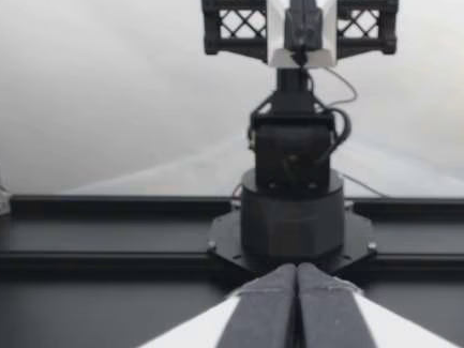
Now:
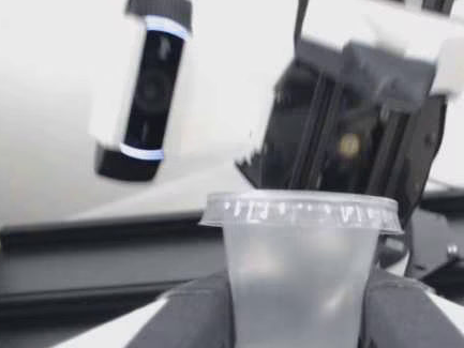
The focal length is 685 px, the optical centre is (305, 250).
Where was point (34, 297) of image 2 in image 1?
[47, 255]
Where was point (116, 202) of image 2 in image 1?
[103, 181]
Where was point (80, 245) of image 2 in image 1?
[77, 216]
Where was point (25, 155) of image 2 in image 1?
[30, 136]
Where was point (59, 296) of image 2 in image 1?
[67, 256]
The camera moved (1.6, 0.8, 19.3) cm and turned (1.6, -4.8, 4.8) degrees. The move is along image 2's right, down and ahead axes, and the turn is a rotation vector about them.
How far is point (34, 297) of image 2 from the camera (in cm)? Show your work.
Same point in image 1: (47, 255)
Lens distortion: small
With the camera's turn undone = (47, 255) rotated by (-1.6, 4.8, -4.8) degrees = (112, 292)
Shift in x = 112 − 34 = 78 px
Pixels from centre = 112 − 305 = -193 px
Depth = (focal length × move right − pixels from centre × move ahead) ÷ shift = (685 × 1.6 − (-193) × 19.3) ÷ 78 = (1096 − (-3724.9)) ÷ 78 = 4820.9 ÷ 78 = 61.8 cm
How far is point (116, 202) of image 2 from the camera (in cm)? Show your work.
Same point in image 1: (103, 181)
Lens distortion: small
With the camera's turn undone = (103, 181) rotated by (-1.6, 4.8, -4.8) degrees = (160, 216)
Shift in x = 160 − 116 = 44 px
Pixels from centre = 160 − 305 = -145 px
Depth = (focal length × move right − pixels from centre × move ahead) ÷ shift = (685 × 1.6 − (-145) × 19.3) ÷ 44 = (1096 − (-2798.5)) ÷ 44 = 3894.5 ÷ 44 = 88.5 cm
